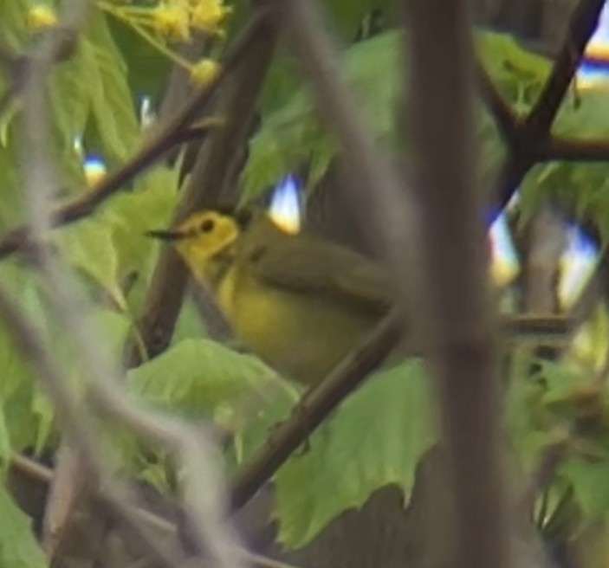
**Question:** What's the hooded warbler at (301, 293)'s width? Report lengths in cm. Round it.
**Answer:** It measures about 4 centimetres.

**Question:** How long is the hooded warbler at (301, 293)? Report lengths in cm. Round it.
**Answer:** I'd guess 13 centimetres.

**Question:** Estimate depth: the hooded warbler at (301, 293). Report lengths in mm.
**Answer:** Estimated at 787 millimetres.

